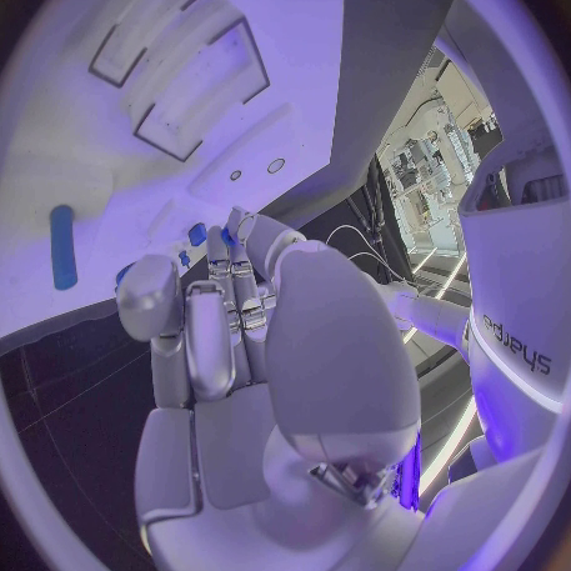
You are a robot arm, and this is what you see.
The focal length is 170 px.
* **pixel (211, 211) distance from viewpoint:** 7.3 inches
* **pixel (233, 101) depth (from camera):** 2.7 inches
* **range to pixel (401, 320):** 15.8 inches
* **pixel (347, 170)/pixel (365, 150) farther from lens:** pixel (347, 170)
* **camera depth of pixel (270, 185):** 8.5 inches
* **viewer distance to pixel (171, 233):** 6.7 inches
